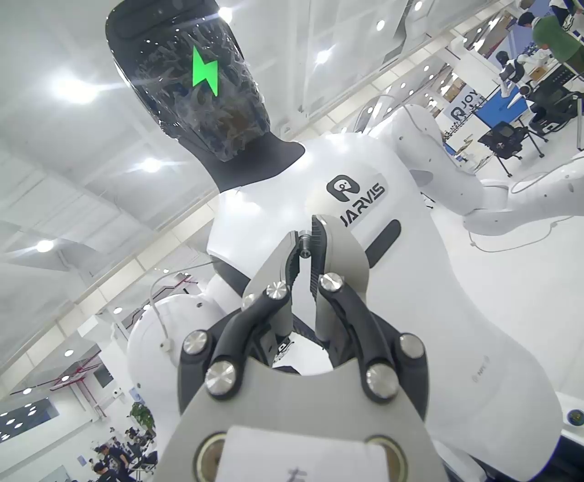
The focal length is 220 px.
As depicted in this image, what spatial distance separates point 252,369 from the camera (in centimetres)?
6.2

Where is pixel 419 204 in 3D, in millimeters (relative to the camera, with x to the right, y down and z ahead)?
(152, -34, 277)

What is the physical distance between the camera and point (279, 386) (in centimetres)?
5.8

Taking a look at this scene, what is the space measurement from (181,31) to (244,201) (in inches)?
8.41

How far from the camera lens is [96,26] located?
1864mm

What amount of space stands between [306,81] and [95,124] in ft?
10.89

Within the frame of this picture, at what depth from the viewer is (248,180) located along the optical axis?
0.29 metres

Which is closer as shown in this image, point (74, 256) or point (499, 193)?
point (499, 193)

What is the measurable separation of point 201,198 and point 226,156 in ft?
15.10

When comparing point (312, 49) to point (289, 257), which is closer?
point (289, 257)

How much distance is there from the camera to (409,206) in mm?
265

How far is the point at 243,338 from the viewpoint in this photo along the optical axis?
70mm

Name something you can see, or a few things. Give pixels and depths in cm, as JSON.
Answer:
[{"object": "bolt", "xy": [305, 241], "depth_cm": 12.3}]

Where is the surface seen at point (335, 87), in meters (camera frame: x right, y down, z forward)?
(0.735, -2.934, 4.411)

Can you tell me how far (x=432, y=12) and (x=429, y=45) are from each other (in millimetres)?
643

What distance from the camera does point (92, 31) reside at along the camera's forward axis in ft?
6.16

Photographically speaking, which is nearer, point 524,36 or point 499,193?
point 499,193

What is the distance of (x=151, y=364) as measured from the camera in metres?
0.23
